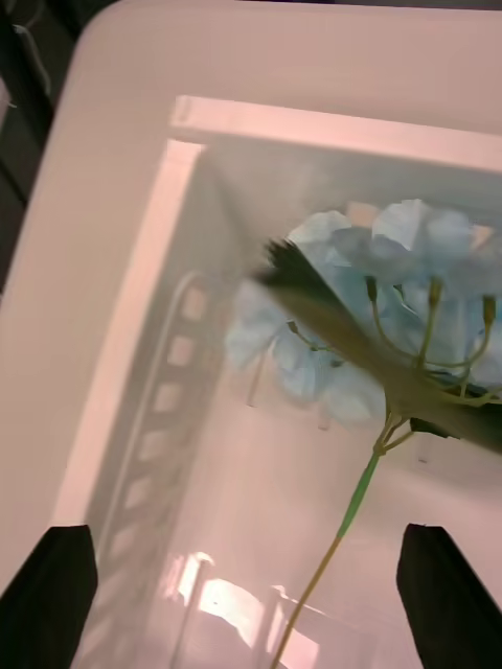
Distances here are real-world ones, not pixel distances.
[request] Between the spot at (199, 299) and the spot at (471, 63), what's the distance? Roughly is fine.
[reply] 24 cm.
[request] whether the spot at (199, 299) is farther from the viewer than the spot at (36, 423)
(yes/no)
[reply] No.
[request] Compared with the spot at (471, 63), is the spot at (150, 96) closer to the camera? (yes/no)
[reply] No.
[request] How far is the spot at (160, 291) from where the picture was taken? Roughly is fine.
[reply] 18 cm.
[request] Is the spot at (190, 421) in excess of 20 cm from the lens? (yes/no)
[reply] Yes.
